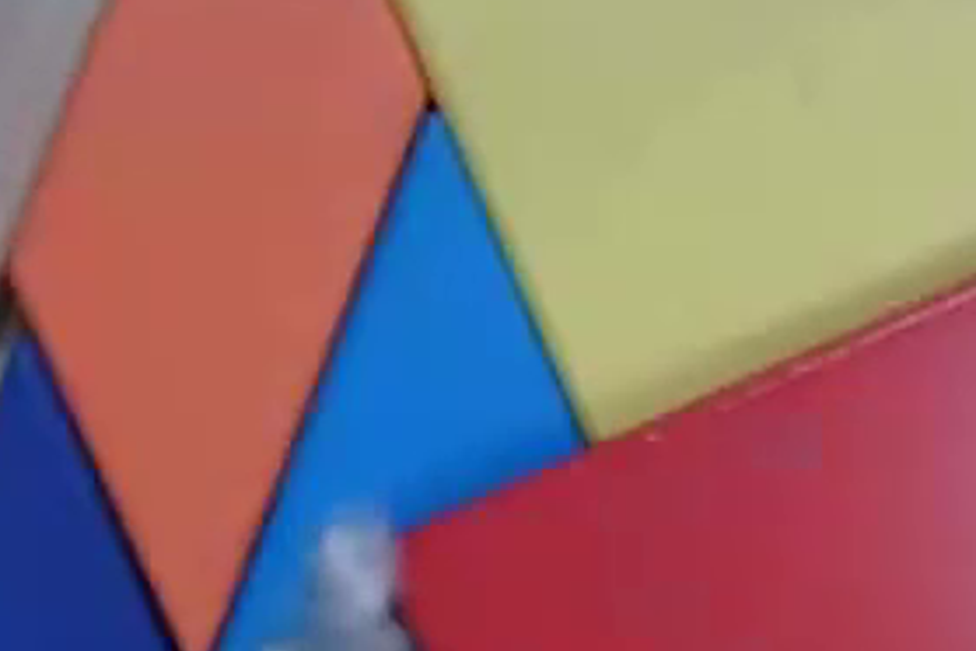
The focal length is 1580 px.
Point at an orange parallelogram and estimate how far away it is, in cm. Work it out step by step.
Location: (211, 194)
Edges: (64, 113), (374, 234)
Apparent span = sqrt((374 - 64)**2 + (234 - 113)**2) = 333 px
Physical span ~ 2.5 cm
Distance = focal length * physical span / apparent span = 1580 * 2.5 / 333 = 11.9 cm
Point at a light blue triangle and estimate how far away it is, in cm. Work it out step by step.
Location: (421, 404)
Edges: (319, 391), (525, 472)
Apparent span = sqrt((525 - 319)**2 + (472 - 391)**2) = 221 px
Physical span ~ 1.7 cm
Distance = focal length * physical span / apparent span = 1580 * 1.7 / 221 = 12.2 cm
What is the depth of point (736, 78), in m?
0.123
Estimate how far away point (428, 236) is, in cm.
12.2
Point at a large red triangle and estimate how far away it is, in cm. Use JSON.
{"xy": [837, 614], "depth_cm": 12.0}
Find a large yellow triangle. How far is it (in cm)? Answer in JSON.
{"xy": [732, 120], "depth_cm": 12.3}
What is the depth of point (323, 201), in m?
0.122
